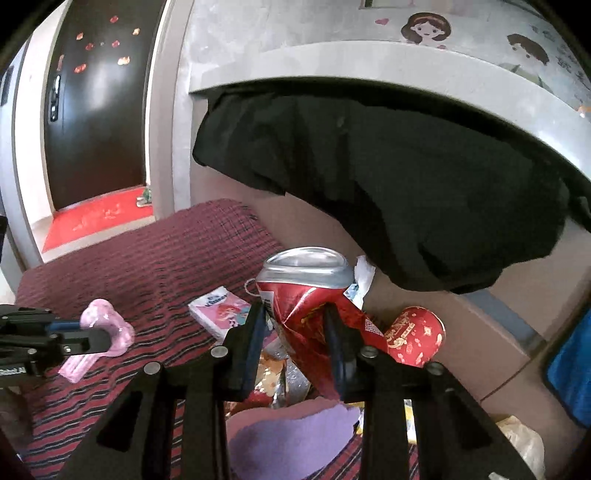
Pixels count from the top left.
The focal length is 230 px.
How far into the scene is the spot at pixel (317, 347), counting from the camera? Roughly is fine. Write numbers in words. Four inches
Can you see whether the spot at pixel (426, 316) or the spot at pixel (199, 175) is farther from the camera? The spot at pixel (199, 175)
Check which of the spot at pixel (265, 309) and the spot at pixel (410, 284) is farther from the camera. The spot at pixel (410, 284)
